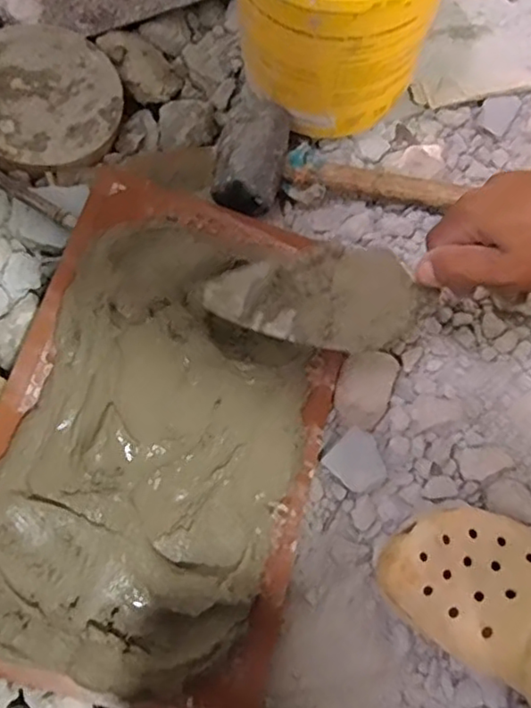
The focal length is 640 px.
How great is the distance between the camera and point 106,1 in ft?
2.177

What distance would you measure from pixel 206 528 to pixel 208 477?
0.124ft

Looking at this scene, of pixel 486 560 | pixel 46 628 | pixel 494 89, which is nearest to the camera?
pixel 46 628

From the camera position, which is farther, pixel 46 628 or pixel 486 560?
pixel 486 560

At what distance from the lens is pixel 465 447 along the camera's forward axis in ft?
1.838

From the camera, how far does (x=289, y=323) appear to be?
1.550 feet

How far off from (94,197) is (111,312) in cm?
12.1

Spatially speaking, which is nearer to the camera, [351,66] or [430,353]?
[351,66]

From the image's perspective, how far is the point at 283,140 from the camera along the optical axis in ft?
1.910

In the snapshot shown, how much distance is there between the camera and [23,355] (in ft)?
1.641

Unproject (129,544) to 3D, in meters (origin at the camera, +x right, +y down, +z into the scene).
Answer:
(-0.098, 0.137, 0.459)

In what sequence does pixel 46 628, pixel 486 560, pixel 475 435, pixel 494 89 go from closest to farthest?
pixel 46 628 → pixel 486 560 → pixel 475 435 → pixel 494 89

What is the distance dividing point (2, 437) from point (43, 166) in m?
0.259

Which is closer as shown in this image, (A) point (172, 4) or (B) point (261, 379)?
(B) point (261, 379)

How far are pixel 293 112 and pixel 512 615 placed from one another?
455 millimetres

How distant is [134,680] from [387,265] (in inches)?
13.39

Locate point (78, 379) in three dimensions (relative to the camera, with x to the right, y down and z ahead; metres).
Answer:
(-0.143, 0.020, 0.480)

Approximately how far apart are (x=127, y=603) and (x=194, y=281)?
25.1cm

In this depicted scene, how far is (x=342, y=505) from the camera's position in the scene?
0.540m

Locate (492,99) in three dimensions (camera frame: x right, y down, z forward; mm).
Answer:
(226, -254, 645)

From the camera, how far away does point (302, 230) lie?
24.10 inches

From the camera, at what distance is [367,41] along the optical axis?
0.497 meters

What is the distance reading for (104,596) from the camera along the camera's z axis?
0.454 metres
